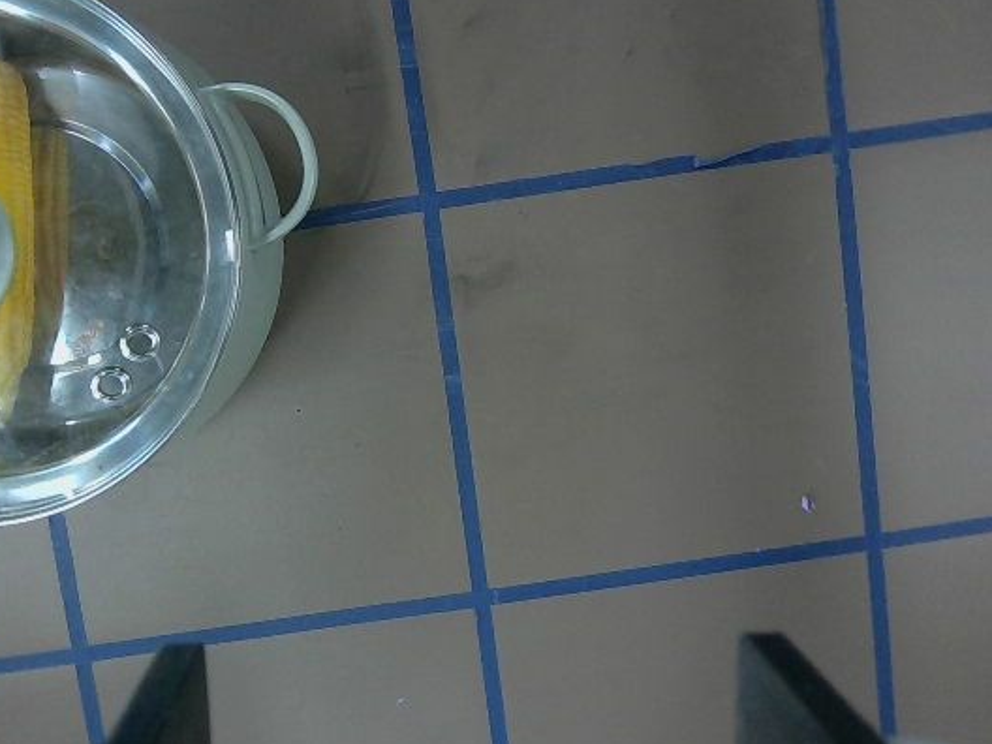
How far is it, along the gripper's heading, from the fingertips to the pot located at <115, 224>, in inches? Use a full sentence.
The approach-axis offset between the TCP and the pot located at <115, 224> is 10.5 in.
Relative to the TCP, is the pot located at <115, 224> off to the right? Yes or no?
No.
